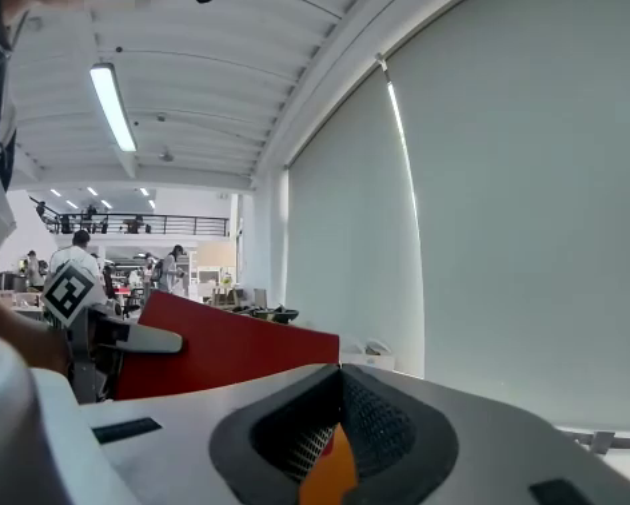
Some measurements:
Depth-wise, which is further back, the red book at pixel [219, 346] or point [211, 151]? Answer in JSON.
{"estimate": "point [211, 151]"}
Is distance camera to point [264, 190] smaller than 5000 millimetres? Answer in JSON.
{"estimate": true}
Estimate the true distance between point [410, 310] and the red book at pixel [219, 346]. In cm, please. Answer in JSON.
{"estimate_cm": 95.2}
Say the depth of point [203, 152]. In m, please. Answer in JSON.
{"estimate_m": 2.592}
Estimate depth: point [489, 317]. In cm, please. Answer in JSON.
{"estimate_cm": 57.0}
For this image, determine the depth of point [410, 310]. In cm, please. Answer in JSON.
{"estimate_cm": 94.1}
